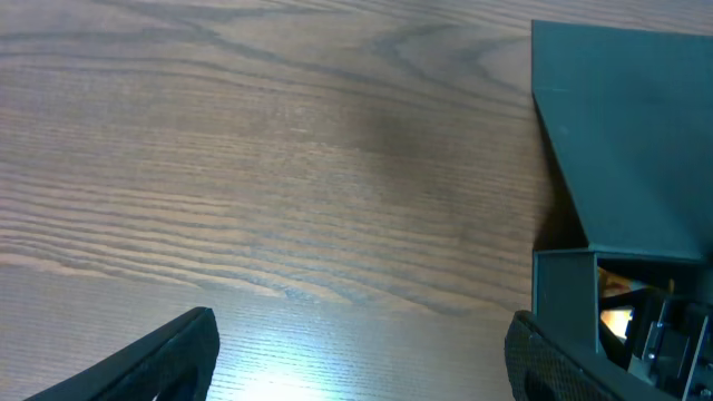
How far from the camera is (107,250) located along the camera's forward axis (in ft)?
1.073

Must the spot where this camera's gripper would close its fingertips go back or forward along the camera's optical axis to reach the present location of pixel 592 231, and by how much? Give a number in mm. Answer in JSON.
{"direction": "forward", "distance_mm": 165}

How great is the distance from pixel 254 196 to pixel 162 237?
0.301ft

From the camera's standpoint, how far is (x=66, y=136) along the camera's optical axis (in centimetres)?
34.5

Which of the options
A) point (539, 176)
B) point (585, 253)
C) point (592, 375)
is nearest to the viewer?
point (592, 375)

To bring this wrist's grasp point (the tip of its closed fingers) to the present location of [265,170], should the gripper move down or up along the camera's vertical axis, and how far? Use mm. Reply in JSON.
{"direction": "up", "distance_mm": 62}

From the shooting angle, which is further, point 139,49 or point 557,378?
point 139,49

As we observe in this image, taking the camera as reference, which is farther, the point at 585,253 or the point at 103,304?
the point at 103,304

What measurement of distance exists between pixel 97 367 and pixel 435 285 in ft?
0.960

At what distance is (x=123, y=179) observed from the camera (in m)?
0.339

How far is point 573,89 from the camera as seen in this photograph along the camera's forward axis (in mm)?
363

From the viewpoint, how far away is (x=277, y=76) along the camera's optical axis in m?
0.360

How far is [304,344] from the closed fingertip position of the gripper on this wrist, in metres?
0.244

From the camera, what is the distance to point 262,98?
14.02 inches

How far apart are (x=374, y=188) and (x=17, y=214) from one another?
33.2 centimetres

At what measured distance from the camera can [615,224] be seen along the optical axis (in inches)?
10.43

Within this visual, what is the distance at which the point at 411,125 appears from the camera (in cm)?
35.4

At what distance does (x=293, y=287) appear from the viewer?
0.325 meters

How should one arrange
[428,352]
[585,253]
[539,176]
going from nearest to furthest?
[585,253]
[428,352]
[539,176]

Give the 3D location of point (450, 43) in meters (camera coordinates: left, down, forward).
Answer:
(-0.094, -0.161, 0.371)

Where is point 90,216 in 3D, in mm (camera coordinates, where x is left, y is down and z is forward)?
(249, 15, 332)

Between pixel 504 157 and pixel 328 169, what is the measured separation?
171 mm

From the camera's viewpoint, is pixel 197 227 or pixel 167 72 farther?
pixel 167 72

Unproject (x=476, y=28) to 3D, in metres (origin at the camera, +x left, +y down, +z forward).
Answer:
(-0.122, -0.180, 0.374)

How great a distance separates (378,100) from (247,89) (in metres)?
0.130

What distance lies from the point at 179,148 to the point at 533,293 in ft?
1.169

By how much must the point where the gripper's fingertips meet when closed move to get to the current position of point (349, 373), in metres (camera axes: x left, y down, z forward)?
(0.008, 0.116, 0.218)
